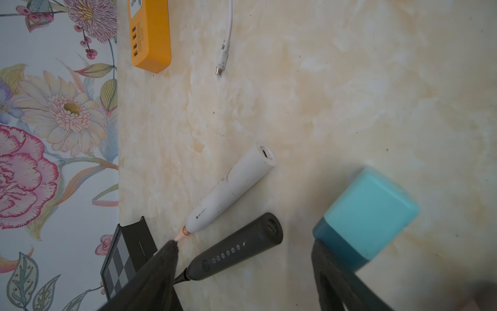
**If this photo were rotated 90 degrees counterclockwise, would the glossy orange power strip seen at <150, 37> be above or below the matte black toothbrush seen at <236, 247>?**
Below

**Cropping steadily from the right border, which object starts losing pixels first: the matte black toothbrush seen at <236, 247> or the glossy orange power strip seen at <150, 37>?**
The matte black toothbrush

